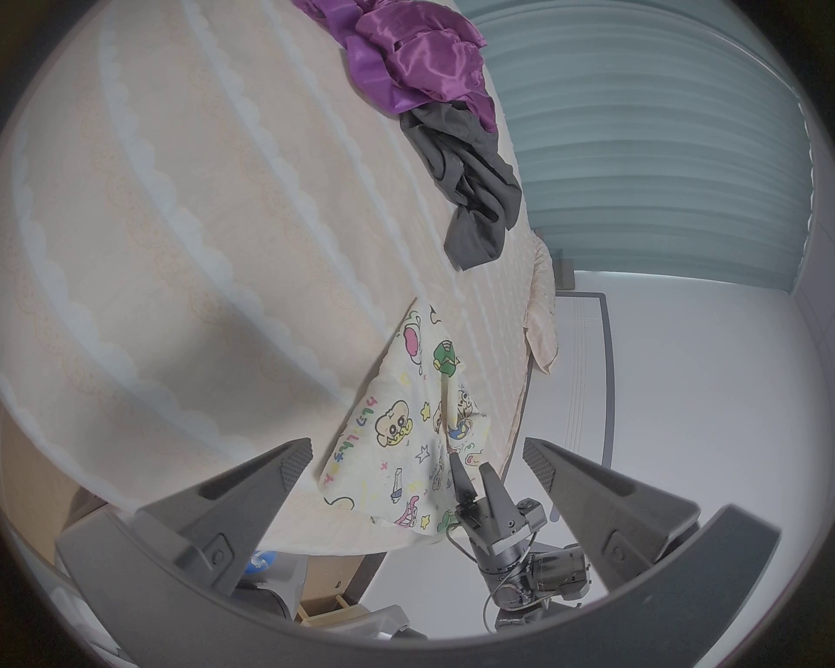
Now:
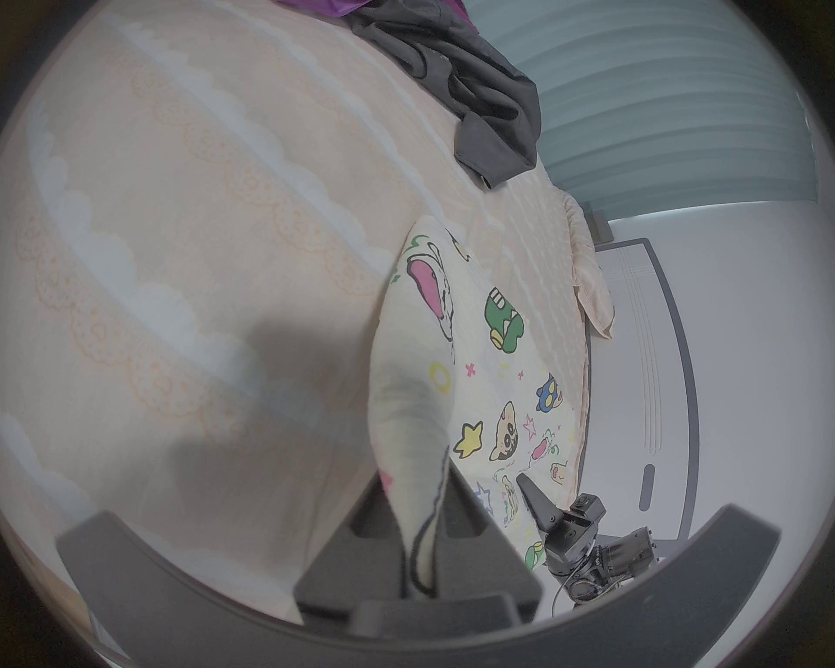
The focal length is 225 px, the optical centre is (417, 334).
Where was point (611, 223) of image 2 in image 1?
[576, 273]
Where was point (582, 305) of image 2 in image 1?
[529, 342]
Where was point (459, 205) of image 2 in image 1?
[437, 288]
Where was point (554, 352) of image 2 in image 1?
[488, 380]
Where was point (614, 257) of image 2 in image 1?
[570, 304]
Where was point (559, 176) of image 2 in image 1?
[541, 222]
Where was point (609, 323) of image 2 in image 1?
[550, 361]
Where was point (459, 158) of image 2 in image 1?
[446, 248]
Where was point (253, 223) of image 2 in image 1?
[341, 318]
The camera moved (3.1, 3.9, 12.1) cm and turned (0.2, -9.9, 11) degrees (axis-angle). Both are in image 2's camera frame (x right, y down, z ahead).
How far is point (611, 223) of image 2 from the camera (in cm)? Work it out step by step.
In image 1: (576, 273)
Lens distortion: too large to triangulate
Depth ~ 111.4 cm
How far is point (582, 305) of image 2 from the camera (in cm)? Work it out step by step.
In image 1: (529, 342)
Lens distortion: too large to triangulate
Depth ~ 75.8 cm
